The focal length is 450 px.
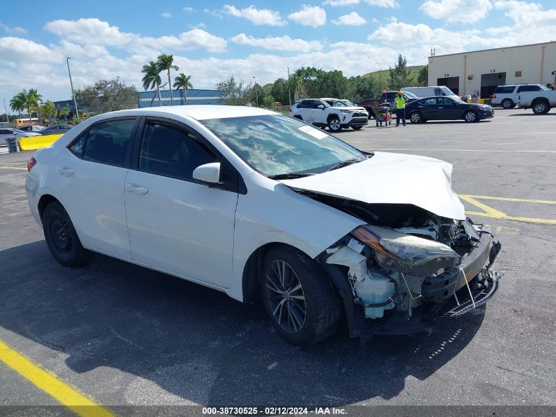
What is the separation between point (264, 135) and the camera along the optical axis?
407 cm

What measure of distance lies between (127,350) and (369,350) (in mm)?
1804

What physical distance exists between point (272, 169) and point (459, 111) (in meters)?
23.4

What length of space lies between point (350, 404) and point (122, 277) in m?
3.10

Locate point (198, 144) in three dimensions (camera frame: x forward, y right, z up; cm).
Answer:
(380, -67, 54)

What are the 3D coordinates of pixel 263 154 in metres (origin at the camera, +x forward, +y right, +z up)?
(3.77, -0.12, 0.45)

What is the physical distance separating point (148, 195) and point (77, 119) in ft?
158

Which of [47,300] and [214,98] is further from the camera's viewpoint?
[214,98]

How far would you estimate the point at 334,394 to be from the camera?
9.18ft

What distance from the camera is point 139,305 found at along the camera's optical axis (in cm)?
422

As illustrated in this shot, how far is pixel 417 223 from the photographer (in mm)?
3309

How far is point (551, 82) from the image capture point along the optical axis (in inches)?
2000

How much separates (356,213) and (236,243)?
92cm

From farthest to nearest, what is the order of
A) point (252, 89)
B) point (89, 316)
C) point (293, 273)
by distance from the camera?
1. point (252, 89)
2. point (89, 316)
3. point (293, 273)

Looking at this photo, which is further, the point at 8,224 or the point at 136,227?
the point at 8,224

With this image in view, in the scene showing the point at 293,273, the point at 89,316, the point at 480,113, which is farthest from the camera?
the point at 480,113

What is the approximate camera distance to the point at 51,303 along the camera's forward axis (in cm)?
437

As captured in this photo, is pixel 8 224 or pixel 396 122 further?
pixel 396 122

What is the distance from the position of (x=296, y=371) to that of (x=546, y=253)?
332cm

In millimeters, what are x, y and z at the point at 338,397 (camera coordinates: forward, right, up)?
(2766, 371, -1152)

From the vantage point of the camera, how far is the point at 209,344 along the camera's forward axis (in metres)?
3.47

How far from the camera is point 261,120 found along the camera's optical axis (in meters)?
4.37

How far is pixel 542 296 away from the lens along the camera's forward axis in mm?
3886
